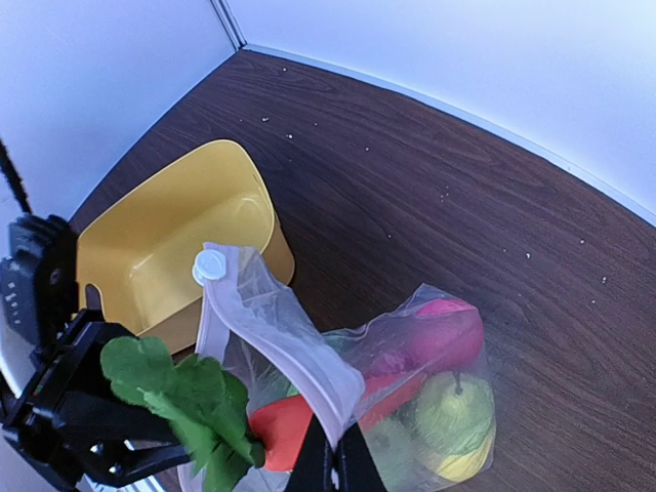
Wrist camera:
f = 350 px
Based on this photo, what's the distance between the surface at [534, 445] and the surface at [502, 256] (meters)?
0.230 metres
Now find how far the surface at [300, 263] is from the surface at [76, 214]. Report lengths in meters.
0.572 metres
Distance of the surface at [502, 256] from the lens (meters)?
0.397 metres
Please identify which of the surface at [300, 263] and the surface at [534, 445] is nearest the camera.
The surface at [534, 445]
The surface at [420, 442] from the surface at [215, 99], distance (meters)?
0.714 metres
Tell me the distance from the camera to the surface at [420, 442]. Report lengths in meters.
0.292 metres
What is the distance between the camera and the surface at [76, 214] (meters)?
0.633 metres
